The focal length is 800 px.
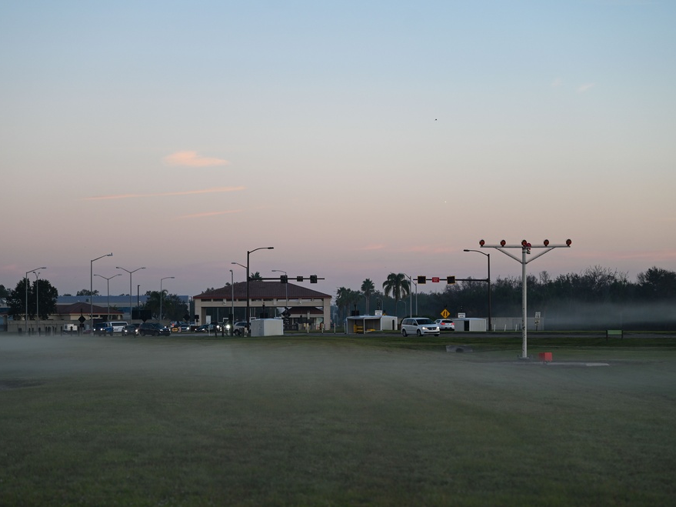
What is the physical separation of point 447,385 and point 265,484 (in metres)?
14.7

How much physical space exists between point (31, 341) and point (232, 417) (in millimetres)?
68286

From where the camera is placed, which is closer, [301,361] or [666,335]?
[301,361]

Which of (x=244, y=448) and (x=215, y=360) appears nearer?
(x=244, y=448)

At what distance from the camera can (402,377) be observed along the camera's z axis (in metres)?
27.8

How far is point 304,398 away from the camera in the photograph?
20422mm

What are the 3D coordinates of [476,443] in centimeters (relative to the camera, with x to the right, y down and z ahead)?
(228, 313, 1310)

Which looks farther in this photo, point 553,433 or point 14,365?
point 14,365

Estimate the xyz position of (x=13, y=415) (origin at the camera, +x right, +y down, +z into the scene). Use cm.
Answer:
(-702, 350, 1721)

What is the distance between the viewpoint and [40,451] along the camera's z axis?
490 inches

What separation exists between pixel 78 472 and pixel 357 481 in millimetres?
3867

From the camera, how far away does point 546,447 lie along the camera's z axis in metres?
12.7

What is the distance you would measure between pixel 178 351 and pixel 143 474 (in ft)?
136

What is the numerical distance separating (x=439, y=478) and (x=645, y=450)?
4.06 metres

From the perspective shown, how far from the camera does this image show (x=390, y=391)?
2217 cm

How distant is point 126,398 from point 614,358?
25914 mm

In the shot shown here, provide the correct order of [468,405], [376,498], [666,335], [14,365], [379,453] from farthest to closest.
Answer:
[666,335] > [14,365] > [468,405] > [379,453] > [376,498]

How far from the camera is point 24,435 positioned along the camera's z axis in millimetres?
14190

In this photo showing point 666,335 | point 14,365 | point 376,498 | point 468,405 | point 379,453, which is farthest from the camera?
point 666,335

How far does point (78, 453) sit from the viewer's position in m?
12.3

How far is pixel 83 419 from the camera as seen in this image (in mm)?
16268

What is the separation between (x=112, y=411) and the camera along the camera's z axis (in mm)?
17580

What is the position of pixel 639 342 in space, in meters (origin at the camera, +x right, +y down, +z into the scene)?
(20.71, 6.13, 54.61)
